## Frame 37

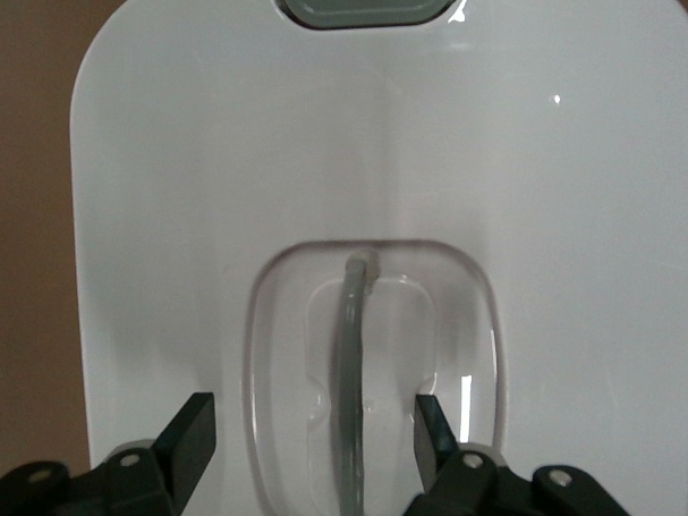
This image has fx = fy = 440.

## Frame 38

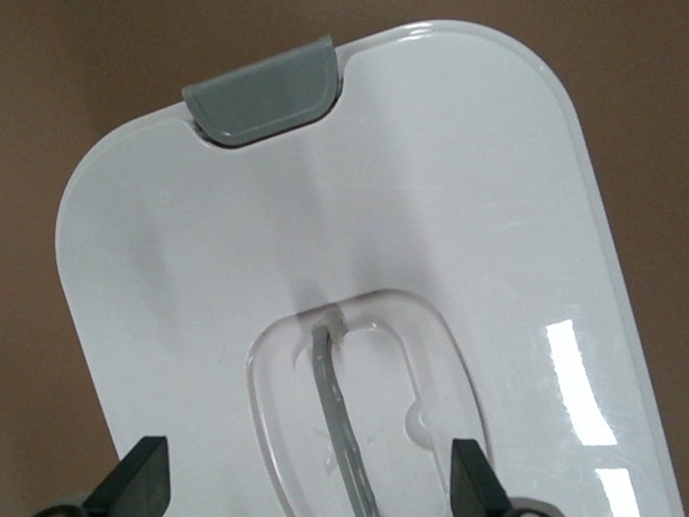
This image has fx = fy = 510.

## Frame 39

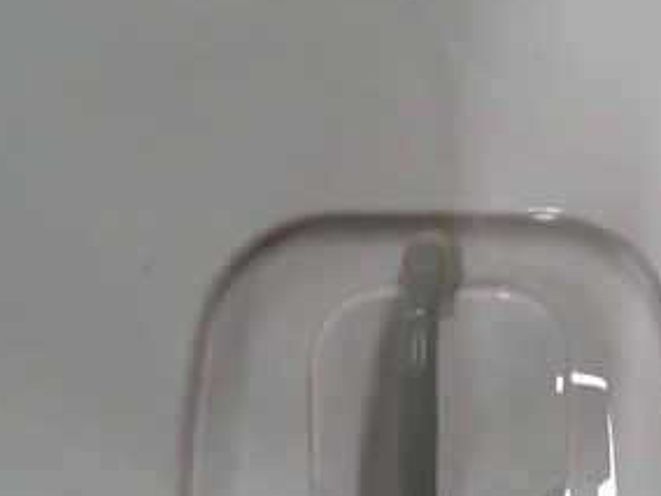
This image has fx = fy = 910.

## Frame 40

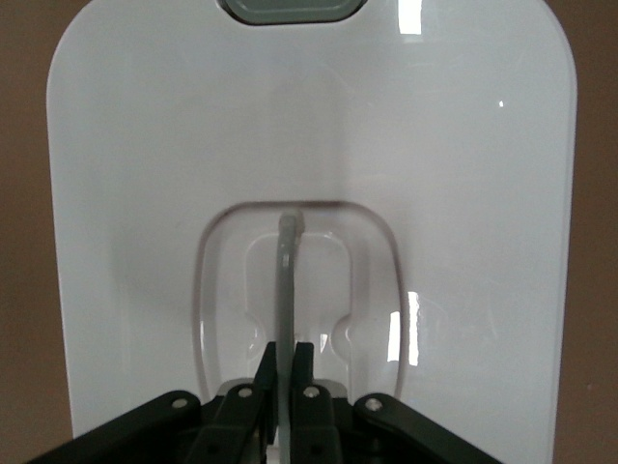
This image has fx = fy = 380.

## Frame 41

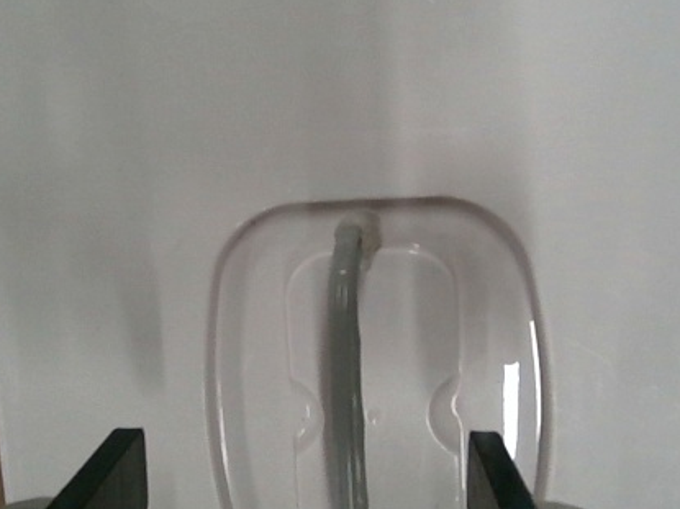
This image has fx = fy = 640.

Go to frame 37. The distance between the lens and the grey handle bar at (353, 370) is 16.4 cm.
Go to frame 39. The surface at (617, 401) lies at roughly 16.5 cm from the camera.
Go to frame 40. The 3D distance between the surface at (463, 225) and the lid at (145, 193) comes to 14.1 cm.
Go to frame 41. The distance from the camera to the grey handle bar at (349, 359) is 18.2 cm.
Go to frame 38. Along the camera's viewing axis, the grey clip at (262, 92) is 20.4 cm out.
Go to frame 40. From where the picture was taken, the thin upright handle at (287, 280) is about 16.3 cm away.
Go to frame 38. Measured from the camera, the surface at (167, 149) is 21.4 cm away.
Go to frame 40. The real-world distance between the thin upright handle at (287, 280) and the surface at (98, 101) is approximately 11.5 cm.
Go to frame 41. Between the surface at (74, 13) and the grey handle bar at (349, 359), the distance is 12.3 cm.
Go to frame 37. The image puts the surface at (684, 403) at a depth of 15.3 cm.
